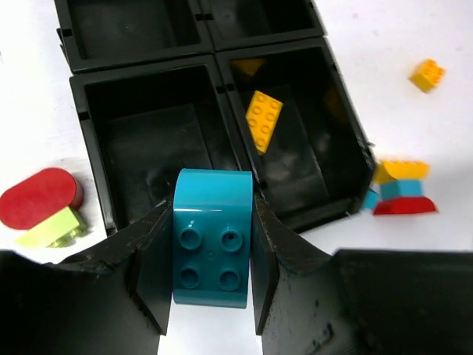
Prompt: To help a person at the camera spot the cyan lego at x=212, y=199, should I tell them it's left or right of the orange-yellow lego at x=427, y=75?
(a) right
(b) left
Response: b

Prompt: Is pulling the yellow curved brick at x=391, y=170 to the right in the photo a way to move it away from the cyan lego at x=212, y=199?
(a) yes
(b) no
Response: a

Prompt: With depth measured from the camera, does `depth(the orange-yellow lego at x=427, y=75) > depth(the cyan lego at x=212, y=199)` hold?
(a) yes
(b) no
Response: a

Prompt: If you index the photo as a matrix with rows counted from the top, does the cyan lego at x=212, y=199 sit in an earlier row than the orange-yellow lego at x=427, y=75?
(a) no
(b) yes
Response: a

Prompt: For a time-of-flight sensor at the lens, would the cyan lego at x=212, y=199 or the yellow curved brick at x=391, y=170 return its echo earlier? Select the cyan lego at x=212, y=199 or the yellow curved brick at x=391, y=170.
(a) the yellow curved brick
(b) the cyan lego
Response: b

